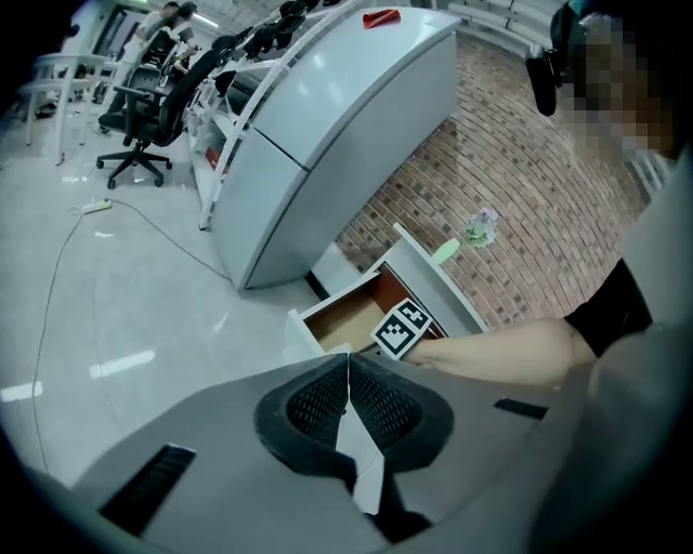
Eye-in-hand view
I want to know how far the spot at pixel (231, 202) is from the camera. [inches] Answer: 27.3 in
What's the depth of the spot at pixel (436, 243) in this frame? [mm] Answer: 878 mm
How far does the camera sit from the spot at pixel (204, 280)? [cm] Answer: 72.2 cm
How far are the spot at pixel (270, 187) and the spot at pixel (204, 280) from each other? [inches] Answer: 24.7 in
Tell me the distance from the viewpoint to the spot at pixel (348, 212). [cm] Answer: 92.0 cm
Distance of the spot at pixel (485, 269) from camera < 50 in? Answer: yes
